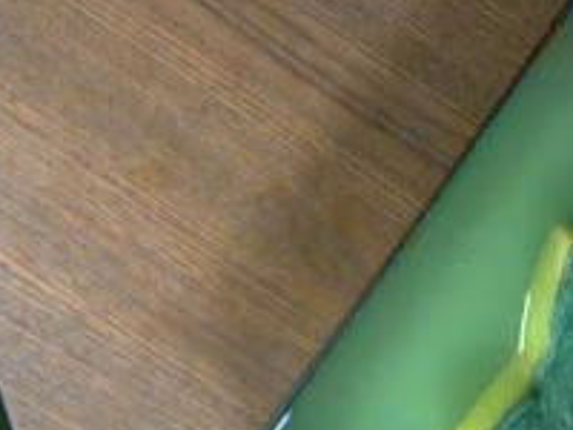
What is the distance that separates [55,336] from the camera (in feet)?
1.123

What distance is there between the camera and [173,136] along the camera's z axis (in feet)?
1.090

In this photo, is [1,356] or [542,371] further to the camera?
[1,356]

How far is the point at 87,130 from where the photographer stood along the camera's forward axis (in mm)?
334

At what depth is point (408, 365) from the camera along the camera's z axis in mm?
332

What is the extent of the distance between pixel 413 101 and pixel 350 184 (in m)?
0.037

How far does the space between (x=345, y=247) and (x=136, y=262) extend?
7.1cm

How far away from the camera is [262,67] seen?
32.8 centimetres

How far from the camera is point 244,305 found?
337mm

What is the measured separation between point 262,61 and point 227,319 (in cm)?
9.0

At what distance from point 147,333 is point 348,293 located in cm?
6.9

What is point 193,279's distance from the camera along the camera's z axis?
337 millimetres

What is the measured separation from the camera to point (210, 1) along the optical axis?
0.326m

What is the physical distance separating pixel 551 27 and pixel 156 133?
5.55 inches

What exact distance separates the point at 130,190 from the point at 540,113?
0.144 m

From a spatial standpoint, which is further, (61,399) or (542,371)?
(61,399)

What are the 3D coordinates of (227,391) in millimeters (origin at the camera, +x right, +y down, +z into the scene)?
(-18, 60, 341)

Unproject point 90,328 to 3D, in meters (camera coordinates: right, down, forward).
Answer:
(-0.064, 0.037, 0.341)

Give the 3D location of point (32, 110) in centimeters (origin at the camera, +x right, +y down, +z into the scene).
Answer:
(-8.3, -3.6, 33.4)

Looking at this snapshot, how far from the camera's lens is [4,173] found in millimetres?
337
